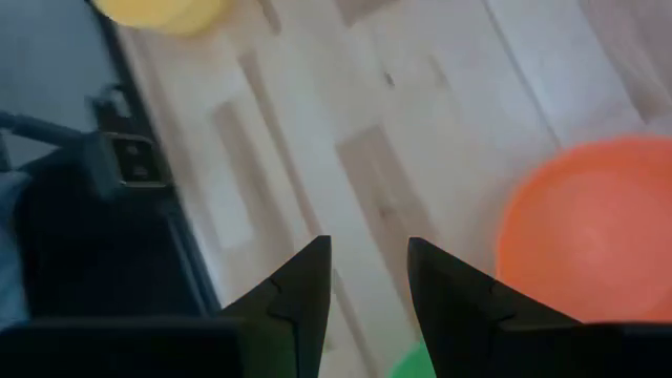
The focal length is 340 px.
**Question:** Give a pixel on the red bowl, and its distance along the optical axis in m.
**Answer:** (588, 236), 0.202 metres

